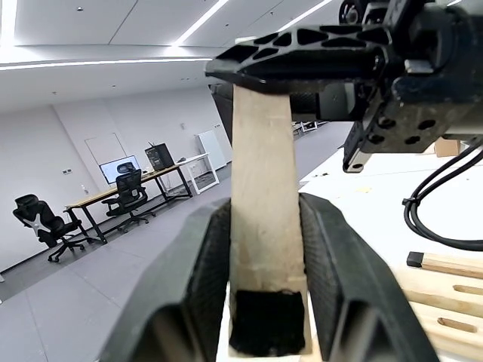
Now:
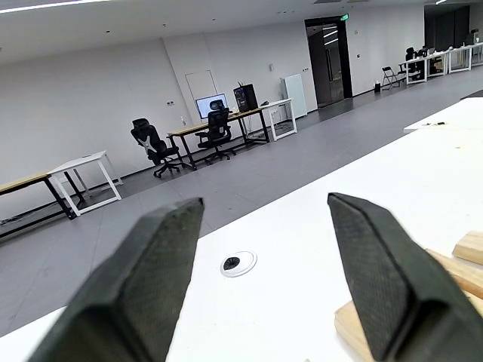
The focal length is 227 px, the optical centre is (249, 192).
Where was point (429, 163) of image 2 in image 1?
hidden
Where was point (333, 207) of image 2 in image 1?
on the gripper
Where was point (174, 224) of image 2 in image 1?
on the gripper
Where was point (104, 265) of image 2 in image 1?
on the gripper
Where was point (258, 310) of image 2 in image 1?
out of view
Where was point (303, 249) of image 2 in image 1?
hidden
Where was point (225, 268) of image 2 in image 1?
out of view
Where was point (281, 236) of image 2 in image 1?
hidden
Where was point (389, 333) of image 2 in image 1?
on the gripper
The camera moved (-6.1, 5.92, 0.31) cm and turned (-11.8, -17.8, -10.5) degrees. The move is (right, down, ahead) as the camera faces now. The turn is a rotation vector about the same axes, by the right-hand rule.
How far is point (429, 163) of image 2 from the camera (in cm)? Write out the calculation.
Same point in image 1: hidden, so can't triangulate
Depth: about 53.8 cm
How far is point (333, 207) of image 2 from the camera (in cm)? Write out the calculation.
Same point in image 1: it moves with the camera, so can't triangulate
Depth: about 9.2 cm
